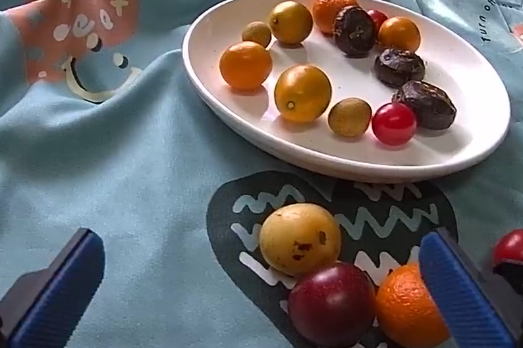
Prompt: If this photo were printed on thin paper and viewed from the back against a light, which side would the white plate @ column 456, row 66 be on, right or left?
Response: left

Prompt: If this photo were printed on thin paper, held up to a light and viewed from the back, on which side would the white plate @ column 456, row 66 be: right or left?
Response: left

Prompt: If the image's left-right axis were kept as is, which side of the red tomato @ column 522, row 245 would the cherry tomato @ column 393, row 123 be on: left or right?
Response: left

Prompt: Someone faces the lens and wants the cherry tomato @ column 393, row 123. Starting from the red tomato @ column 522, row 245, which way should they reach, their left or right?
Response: right

